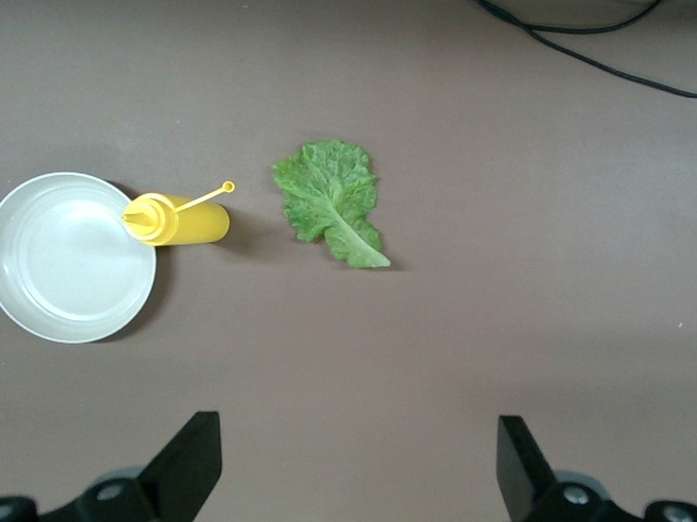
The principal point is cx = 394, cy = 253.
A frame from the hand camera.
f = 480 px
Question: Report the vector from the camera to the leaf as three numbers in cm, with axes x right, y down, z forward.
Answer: (-7.7, -8.3, 54.5)

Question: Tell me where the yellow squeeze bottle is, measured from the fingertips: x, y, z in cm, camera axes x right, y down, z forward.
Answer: (-19.4, -8.9, 25.0)

